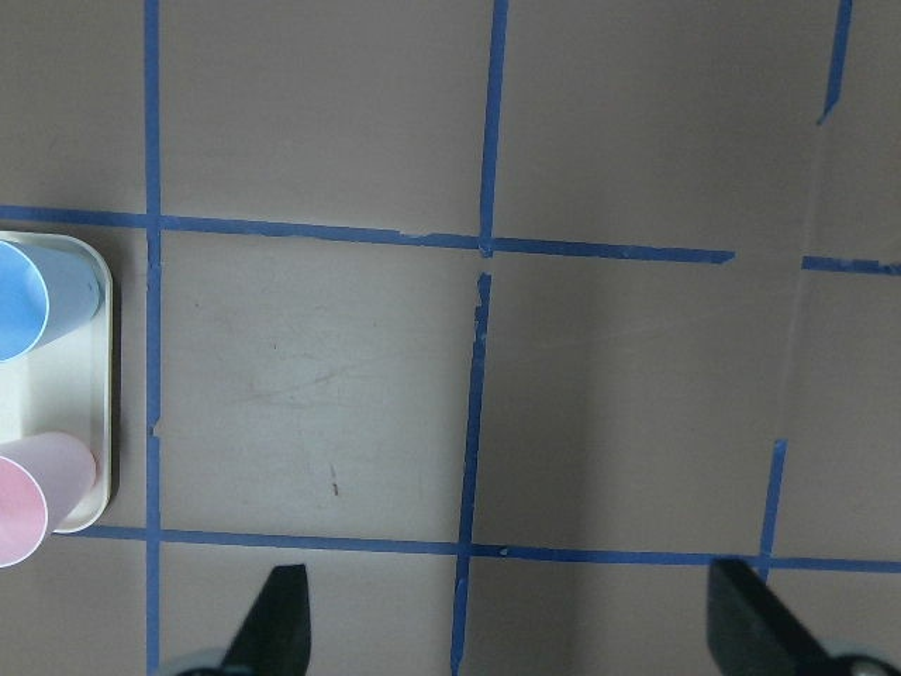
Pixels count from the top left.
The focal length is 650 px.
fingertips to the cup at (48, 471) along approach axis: 26 cm.
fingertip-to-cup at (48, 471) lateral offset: Left 28 cm.
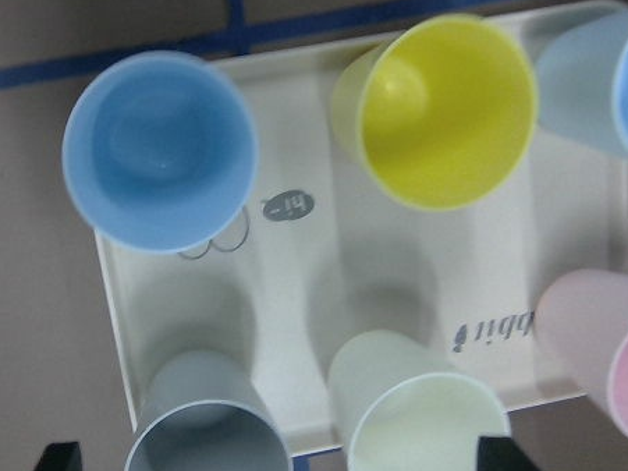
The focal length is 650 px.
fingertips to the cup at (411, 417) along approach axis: 19 cm.
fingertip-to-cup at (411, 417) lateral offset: Right 9 cm.
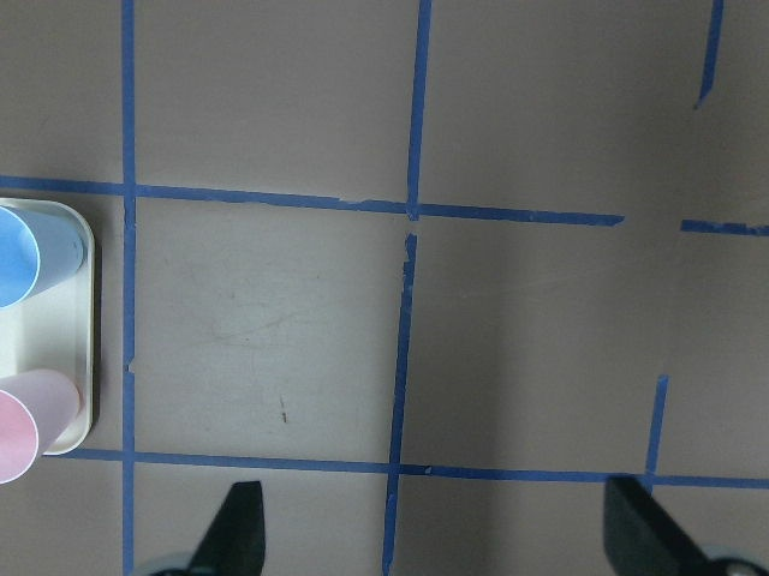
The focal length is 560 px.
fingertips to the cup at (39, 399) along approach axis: 26 cm.
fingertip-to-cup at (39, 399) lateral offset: Left 28 cm.
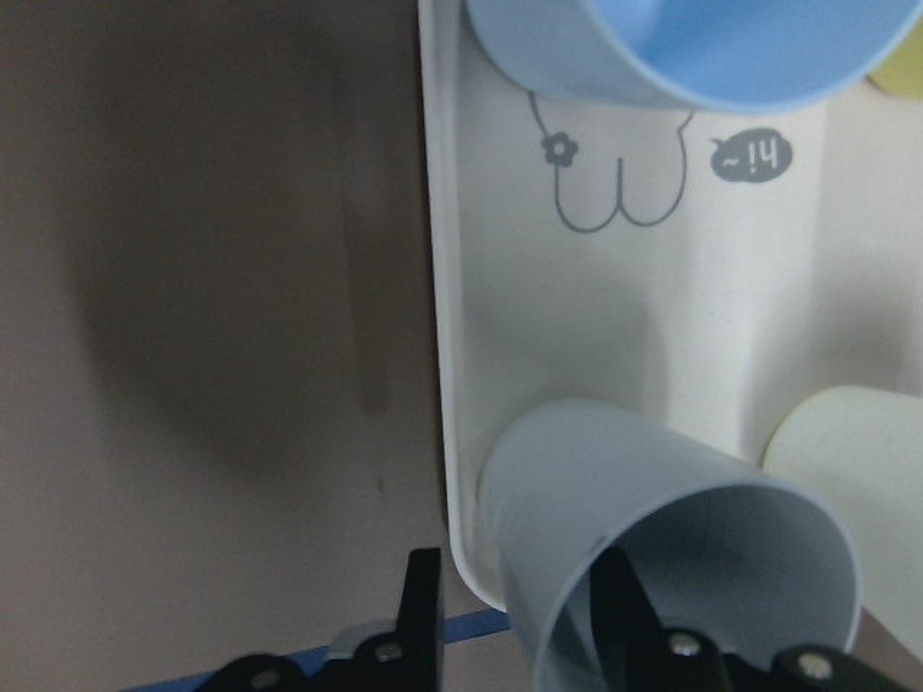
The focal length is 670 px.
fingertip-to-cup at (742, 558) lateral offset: Right 6 cm.
